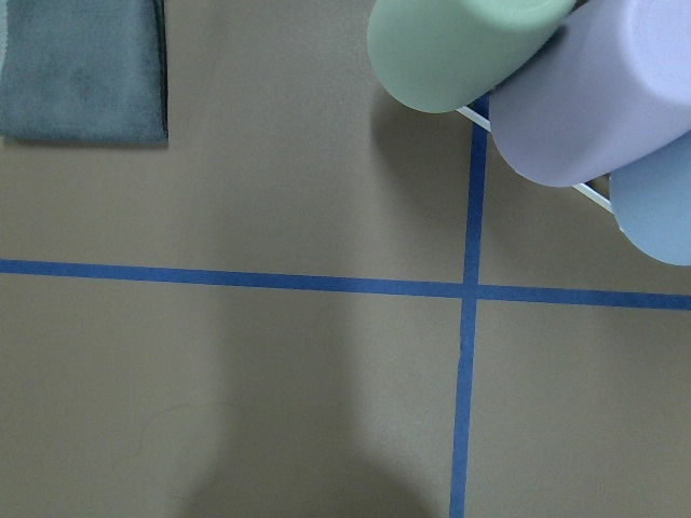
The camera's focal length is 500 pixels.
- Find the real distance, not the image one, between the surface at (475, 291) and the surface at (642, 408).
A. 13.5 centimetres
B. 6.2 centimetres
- A
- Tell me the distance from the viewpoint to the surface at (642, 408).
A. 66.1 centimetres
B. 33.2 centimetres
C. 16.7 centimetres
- B
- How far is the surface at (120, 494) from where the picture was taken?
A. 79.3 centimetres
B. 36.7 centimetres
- B
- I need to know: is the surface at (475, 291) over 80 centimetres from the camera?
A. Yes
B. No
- B
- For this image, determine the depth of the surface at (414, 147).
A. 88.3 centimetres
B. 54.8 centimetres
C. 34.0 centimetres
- C
